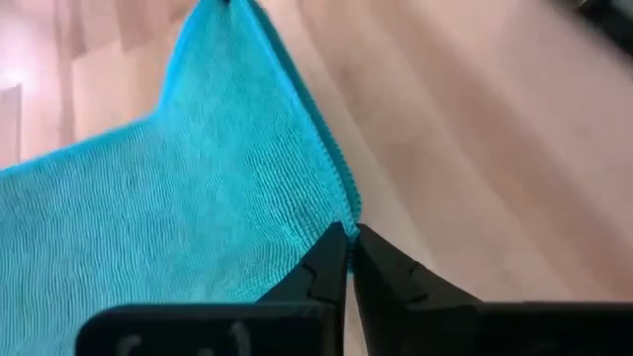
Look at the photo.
> Say the depth of the surface at column 237, row 208. Round it.
6 inches
> What distance separates the surface at column 534, row 245 from the camera? Round it.
6 inches
> Let me check the distance from the surface at column 534, row 245 to the surface at column 237, row 208. Round it.
6 inches
> Can you tell if the surface at column 83, row 136 is closer to the camera than the surface at column 210, row 297? (yes/no)
No
> 2 inches — is the surface at column 590, row 243 closer than that to the camera? (yes/no)
No
> Depth ordering question: the surface at column 583, row 19 in front of the surface at column 566, row 285 relative to the camera? (yes/no)
No
> What's the as-the-crow-flies distance from the surface at column 566, row 285 to the surface at column 583, row 19? Round it.
6 inches
